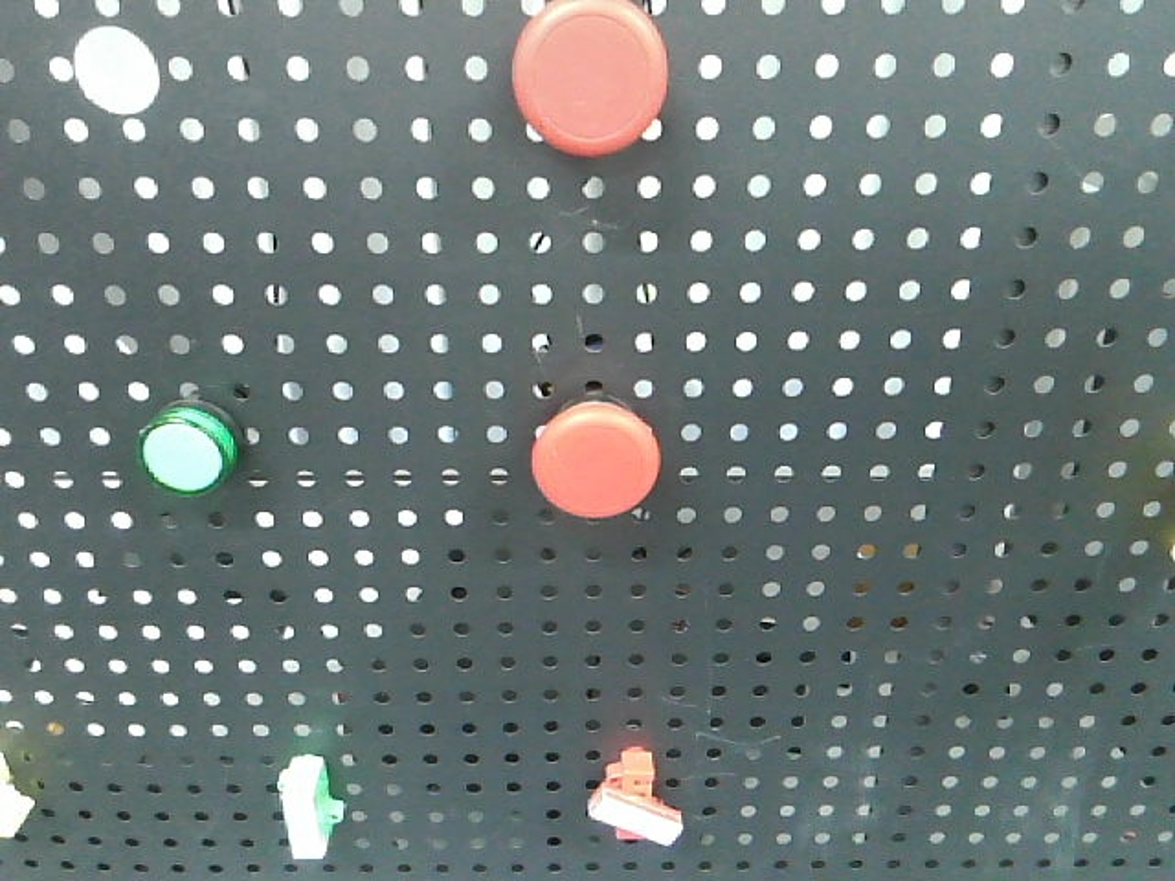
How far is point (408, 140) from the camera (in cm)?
25.2
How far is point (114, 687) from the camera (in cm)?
33.9
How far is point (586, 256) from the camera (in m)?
0.27
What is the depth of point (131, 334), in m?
0.28
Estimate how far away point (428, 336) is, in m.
0.28
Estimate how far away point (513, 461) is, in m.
0.30
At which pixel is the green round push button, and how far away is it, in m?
(186, 448), 0.280 m
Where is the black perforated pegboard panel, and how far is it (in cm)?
(401, 474), 29.8 cm
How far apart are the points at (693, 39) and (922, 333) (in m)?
0.11
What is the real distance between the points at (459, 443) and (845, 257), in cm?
13.3
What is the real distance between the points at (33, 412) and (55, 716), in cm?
13.1
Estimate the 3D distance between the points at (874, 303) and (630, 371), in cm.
7.7
